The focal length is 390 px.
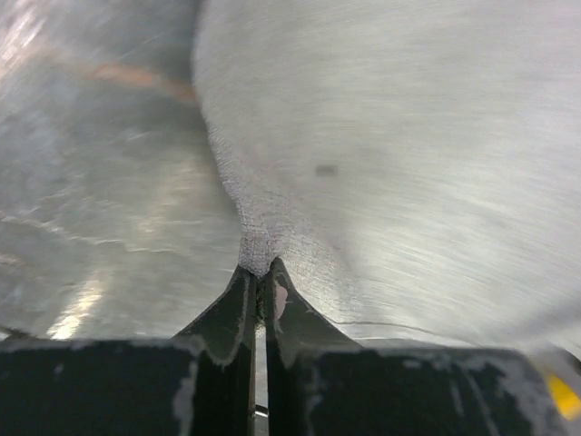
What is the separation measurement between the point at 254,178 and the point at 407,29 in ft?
0.317

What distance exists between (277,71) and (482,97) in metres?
0.110

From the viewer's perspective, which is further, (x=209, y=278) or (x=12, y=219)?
(x=209, y=278)

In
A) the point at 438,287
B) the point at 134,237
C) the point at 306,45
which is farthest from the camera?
the point at 438,287

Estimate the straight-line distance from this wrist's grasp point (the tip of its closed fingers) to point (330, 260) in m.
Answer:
0.101

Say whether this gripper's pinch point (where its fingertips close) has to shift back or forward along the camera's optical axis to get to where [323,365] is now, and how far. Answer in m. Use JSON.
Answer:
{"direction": "back", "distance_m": 0.116}

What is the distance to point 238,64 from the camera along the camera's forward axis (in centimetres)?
17.0

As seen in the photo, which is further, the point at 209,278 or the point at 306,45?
the point at 209,278

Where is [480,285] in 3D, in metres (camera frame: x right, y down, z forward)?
(0.141, 0.050, 0.299)

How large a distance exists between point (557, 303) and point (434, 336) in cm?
10.7

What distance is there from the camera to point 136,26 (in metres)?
0.150

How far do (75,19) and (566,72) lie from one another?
23.3 centimetres

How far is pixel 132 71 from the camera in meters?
0.158

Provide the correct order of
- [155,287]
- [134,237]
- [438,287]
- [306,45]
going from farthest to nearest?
1. [438,287]
2. [155,287]
3. [134,237]
4. [306,45]

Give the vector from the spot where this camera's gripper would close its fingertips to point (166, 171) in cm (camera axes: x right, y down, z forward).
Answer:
(-4.8, -4.1, 3.6)

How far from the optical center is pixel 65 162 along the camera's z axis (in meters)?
0.168

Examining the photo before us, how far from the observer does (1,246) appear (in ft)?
0.586

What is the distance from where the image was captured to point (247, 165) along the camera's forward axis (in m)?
0.194

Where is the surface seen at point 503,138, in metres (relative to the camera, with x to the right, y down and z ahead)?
(0.119, -0.045, 0.226)

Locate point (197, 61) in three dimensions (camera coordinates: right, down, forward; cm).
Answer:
(-4.0, -6.6, 16.4)

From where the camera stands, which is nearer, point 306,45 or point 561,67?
point 306,45

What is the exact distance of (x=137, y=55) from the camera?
0.156m

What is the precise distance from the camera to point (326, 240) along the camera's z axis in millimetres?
236

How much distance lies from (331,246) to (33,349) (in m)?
0.214

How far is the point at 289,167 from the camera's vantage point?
0.206 m

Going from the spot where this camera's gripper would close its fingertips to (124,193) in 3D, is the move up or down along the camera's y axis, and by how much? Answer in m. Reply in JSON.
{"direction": "up", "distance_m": 0.031}

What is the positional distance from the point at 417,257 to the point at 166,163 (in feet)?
0.568
